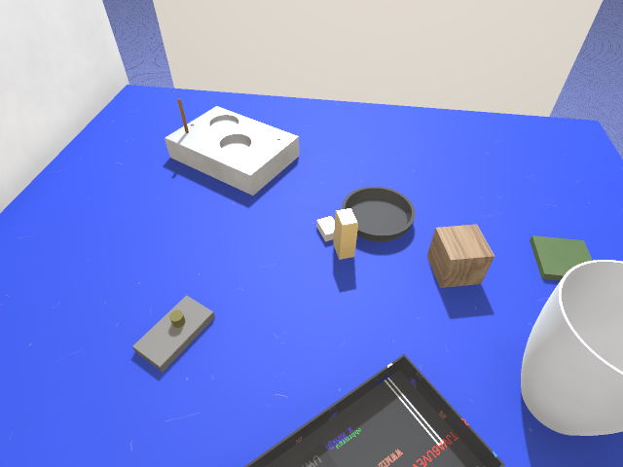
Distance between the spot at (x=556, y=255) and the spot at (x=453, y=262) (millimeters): 131
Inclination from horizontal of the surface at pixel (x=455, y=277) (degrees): 90
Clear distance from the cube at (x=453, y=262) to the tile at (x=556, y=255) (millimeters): 62
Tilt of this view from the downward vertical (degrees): 44
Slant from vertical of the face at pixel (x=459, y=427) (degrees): 1
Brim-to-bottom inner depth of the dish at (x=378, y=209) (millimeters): 12
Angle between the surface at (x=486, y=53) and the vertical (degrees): 0
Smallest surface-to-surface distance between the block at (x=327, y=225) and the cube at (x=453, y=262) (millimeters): 93
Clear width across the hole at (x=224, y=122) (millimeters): 39
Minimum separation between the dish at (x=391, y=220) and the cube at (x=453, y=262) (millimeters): 31
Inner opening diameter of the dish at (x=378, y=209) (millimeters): 73
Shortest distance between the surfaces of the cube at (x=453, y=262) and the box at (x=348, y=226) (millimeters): 76
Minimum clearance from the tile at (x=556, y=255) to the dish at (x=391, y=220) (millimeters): 125
